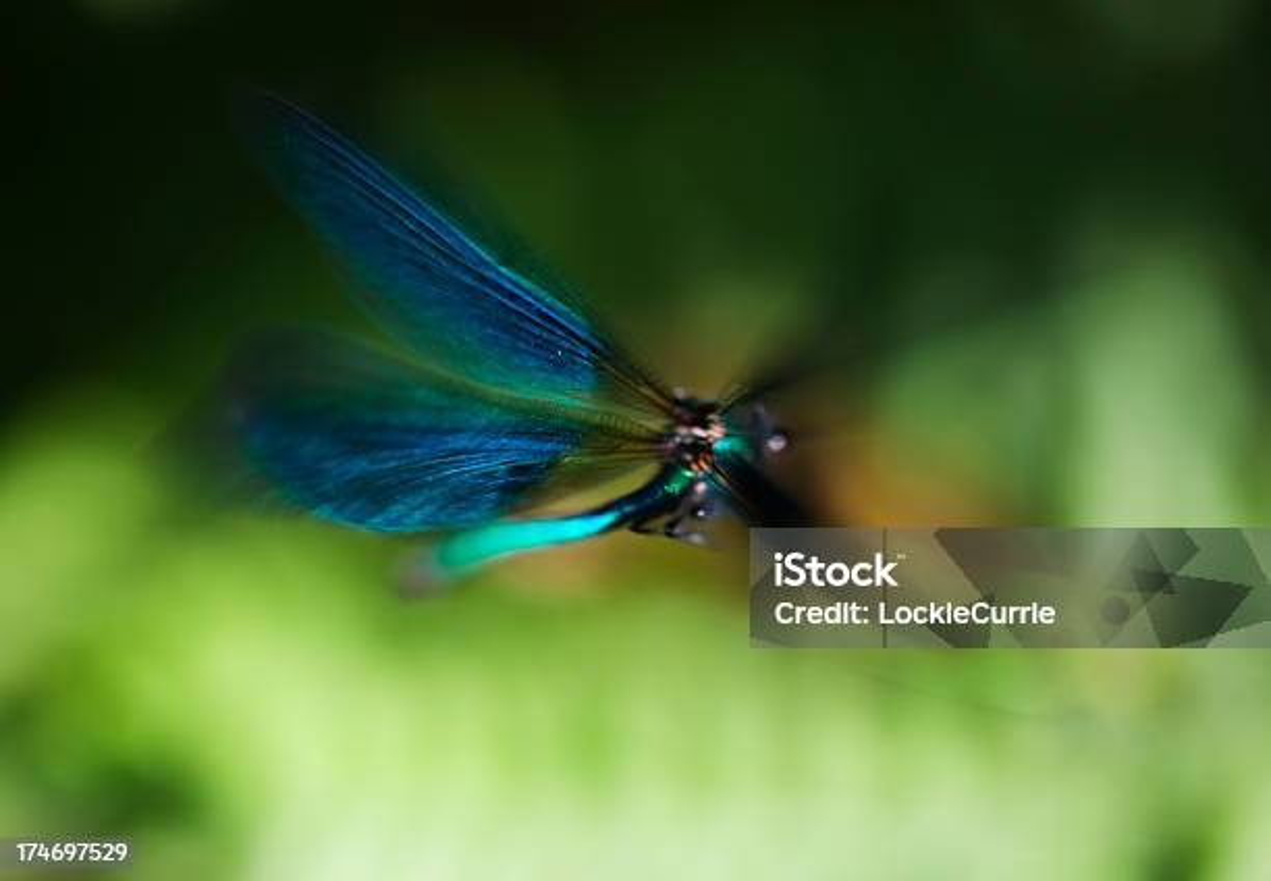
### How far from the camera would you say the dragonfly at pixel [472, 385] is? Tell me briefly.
In this image, the depth of the dragonfly at pixel [472, 385] is roughly 12.2 cm.

